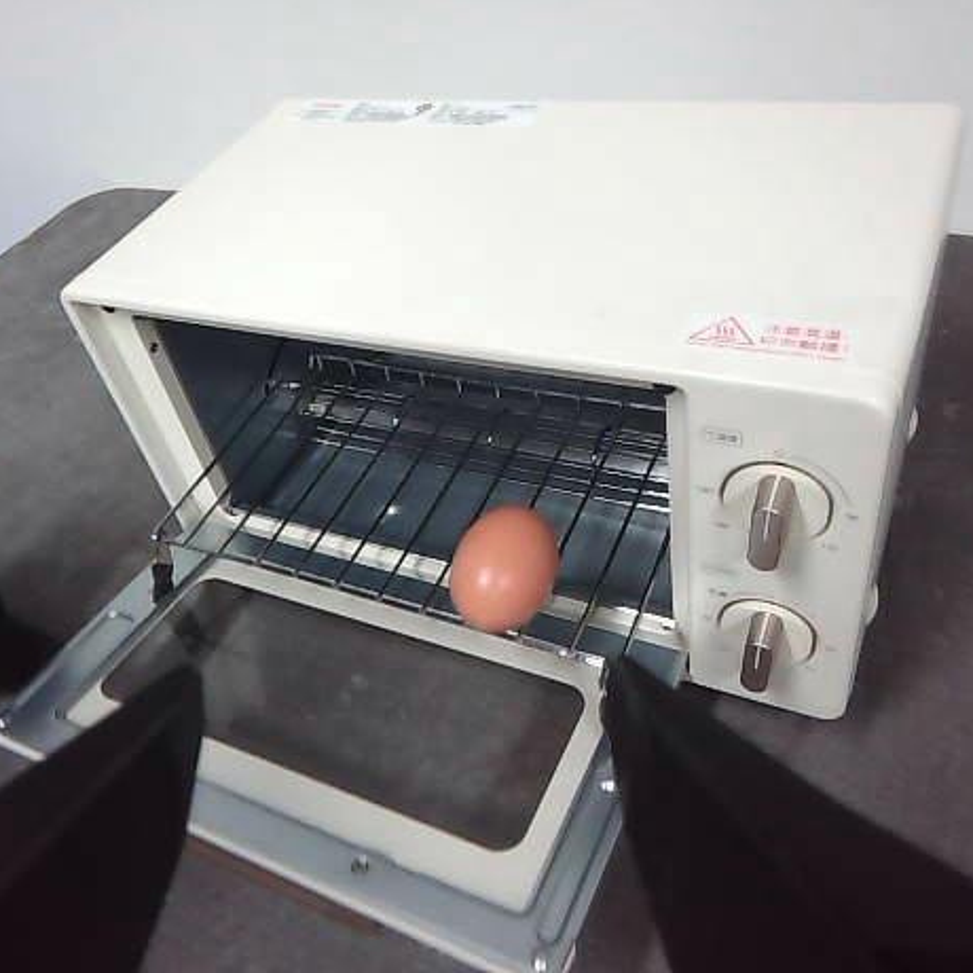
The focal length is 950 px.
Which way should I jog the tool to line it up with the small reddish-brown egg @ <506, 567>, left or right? right
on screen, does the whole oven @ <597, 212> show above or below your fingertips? Above
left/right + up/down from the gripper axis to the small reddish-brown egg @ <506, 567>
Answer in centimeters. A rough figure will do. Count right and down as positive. 4, 12
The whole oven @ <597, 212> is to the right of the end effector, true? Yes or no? Yes
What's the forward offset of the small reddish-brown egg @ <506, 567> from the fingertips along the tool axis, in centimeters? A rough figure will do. 26
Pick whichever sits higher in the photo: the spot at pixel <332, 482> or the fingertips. The spot at pixel <332, 482>
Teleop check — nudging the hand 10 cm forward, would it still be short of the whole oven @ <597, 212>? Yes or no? Yes
